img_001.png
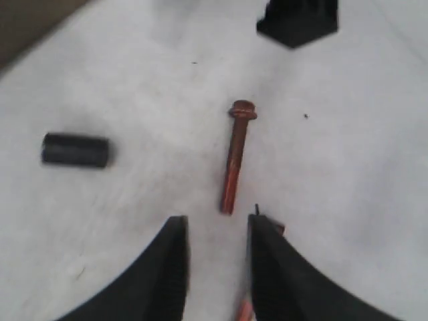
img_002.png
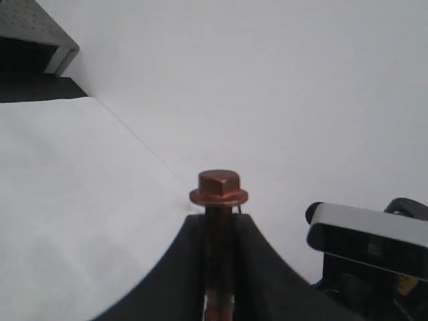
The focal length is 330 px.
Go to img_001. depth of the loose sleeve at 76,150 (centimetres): 19.0
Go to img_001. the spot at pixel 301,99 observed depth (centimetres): 25.9
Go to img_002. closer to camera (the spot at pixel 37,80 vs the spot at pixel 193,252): spot at pixel 193,252
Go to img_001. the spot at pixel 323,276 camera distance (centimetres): 7.8
